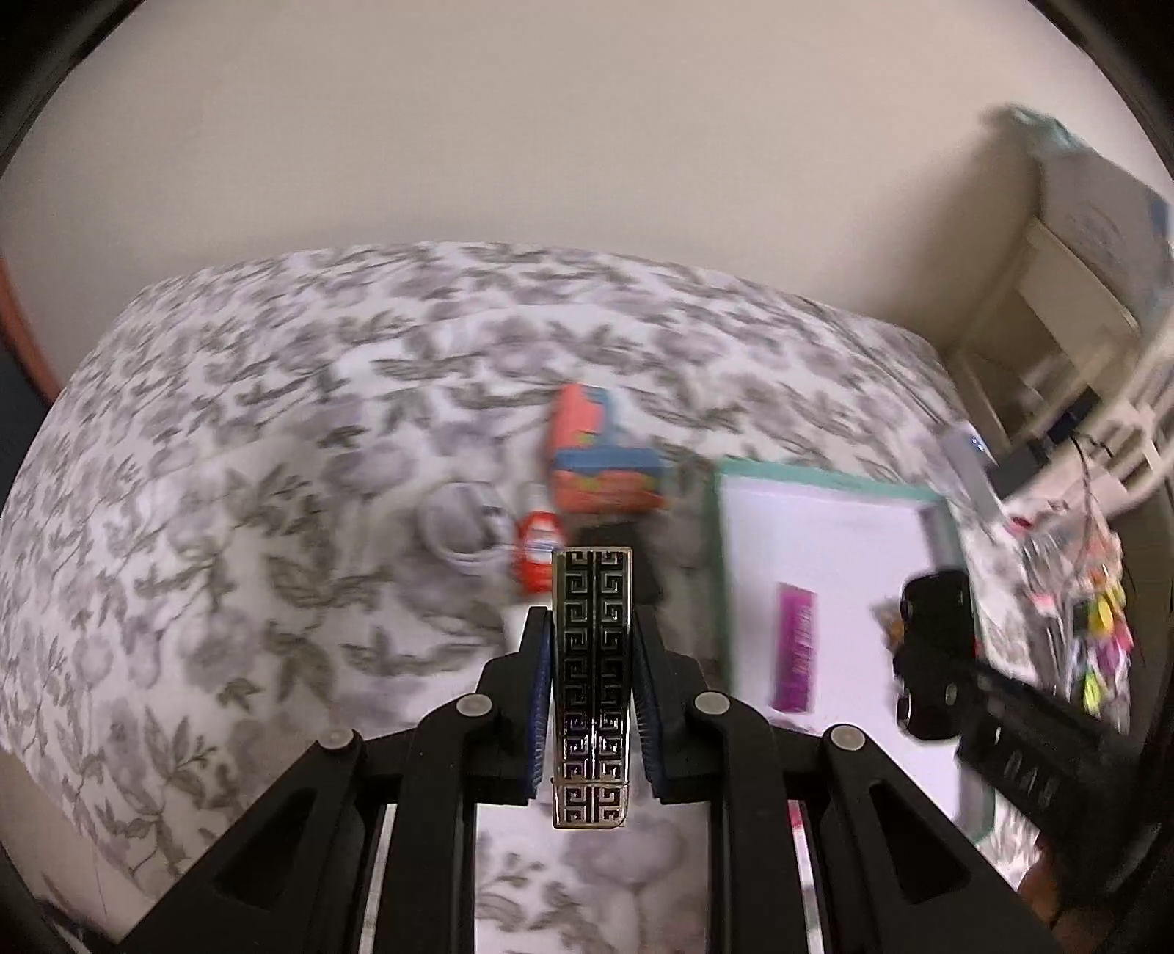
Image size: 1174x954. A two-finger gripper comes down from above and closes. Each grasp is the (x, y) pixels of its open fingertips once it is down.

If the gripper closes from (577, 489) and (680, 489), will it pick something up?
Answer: No

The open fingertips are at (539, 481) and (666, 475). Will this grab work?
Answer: Yes

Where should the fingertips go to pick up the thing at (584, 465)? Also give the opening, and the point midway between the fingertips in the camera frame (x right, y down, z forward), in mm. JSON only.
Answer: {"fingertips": [[539, 478], [672, 489]], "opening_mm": 87, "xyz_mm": [14, -13, 292]}

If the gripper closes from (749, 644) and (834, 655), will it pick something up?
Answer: Yes

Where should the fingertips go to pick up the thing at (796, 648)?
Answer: [[766, 648], [819, 650]]

